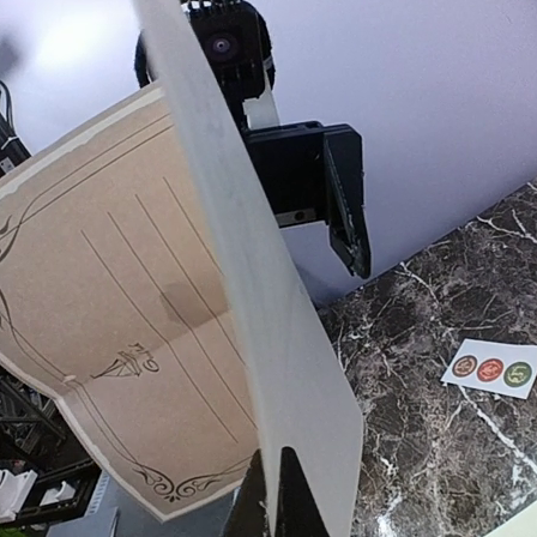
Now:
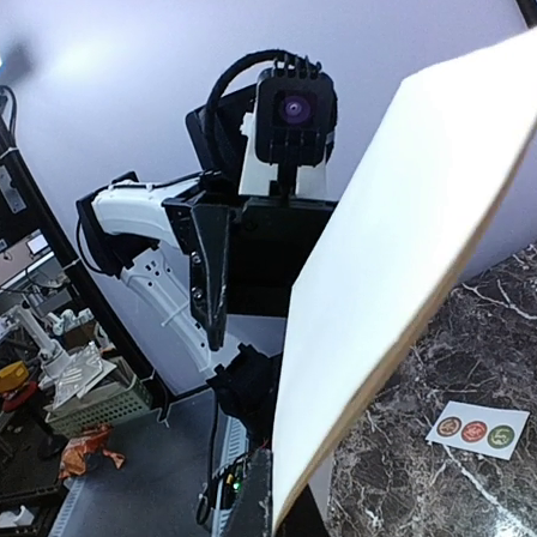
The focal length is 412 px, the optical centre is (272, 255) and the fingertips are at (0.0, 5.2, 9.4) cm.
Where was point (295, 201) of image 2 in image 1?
[251, 135]
